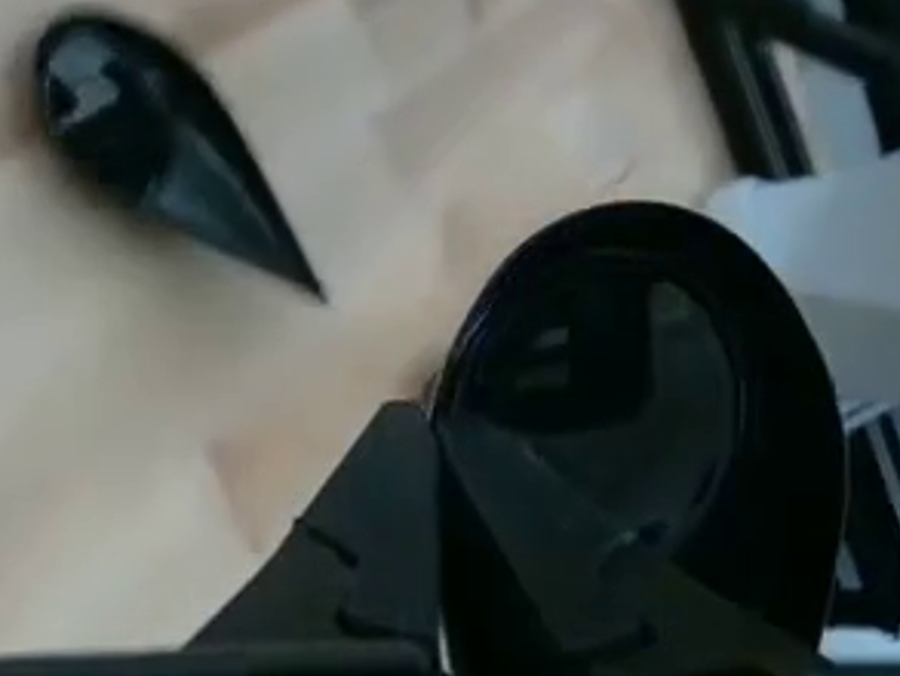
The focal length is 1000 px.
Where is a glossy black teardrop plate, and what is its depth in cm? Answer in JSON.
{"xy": [142, 130], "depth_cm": 24.9}
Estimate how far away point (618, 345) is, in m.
0.13
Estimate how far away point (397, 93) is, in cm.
35.0
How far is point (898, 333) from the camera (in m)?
0.46
